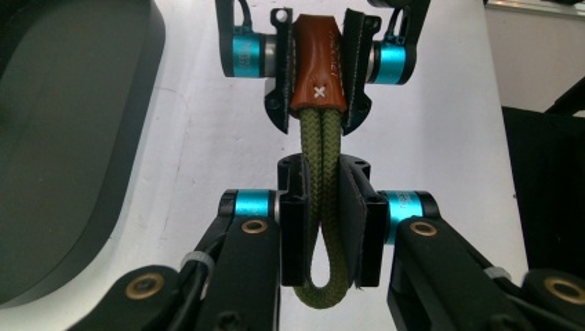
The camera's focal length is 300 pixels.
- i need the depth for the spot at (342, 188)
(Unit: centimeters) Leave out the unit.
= 8.5
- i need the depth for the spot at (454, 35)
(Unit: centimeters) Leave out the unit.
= 27.4
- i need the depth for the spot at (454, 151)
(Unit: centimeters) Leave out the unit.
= 23.6
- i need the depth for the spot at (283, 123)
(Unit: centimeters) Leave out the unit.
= 10.4
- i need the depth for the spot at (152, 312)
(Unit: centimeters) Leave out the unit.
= 4.9
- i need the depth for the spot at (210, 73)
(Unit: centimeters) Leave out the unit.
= 25.9
